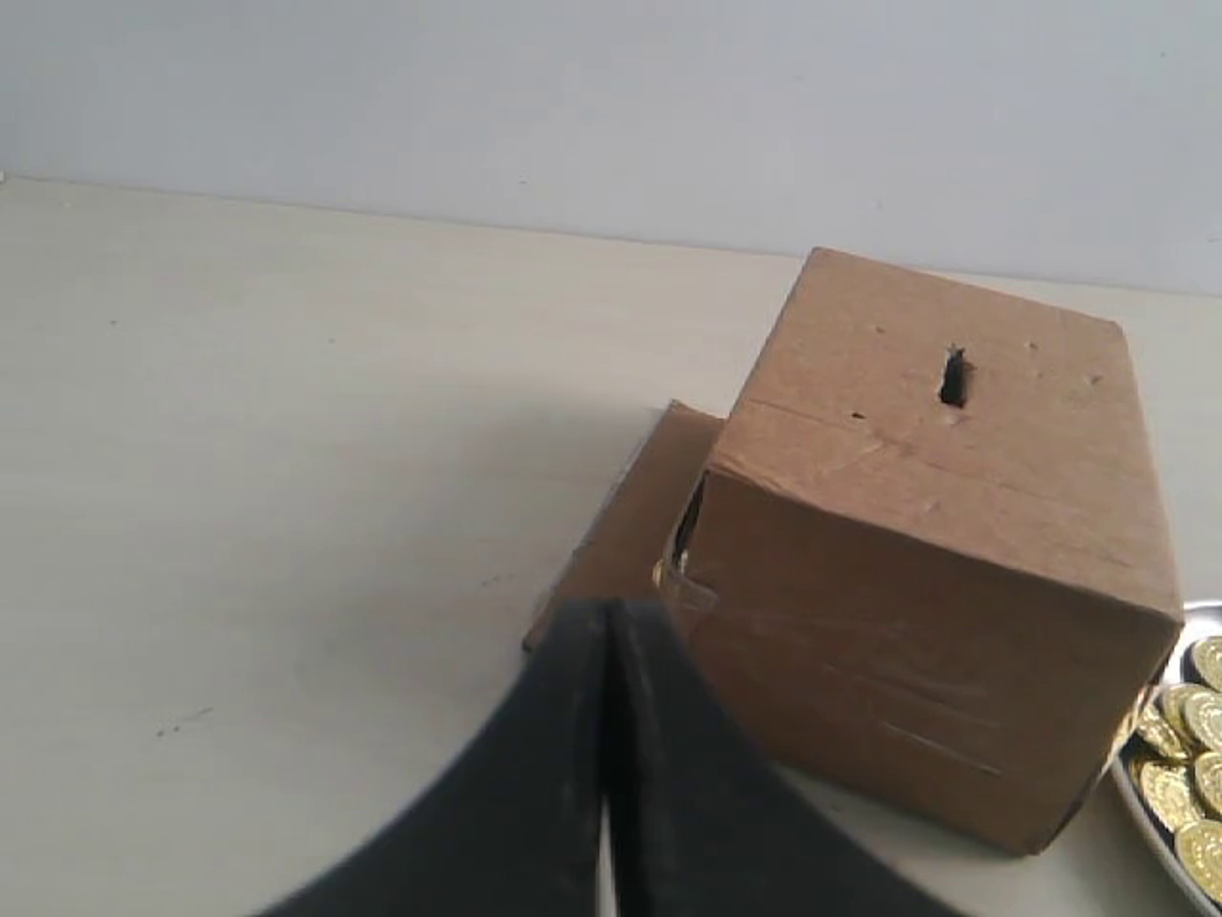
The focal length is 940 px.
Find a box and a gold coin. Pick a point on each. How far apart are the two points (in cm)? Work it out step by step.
Box: at (919, 583), depth ≈ 27.1 cm
Gold coin: at (1203, 707), depth ≈ 34.6 cm
Difference in the image plane ≈ 14.1 cm
Depth difference = 34.6 - 27.1 = 7.5 cm
Distance = √(difference in the image plane² + depth difference²) = √(14.1² + 7.5²) = 16.0 cm
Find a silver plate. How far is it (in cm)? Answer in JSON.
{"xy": [1203, 616], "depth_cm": 40.6}
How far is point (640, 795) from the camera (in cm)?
7.6
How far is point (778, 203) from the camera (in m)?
0.677
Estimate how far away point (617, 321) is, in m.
0.583
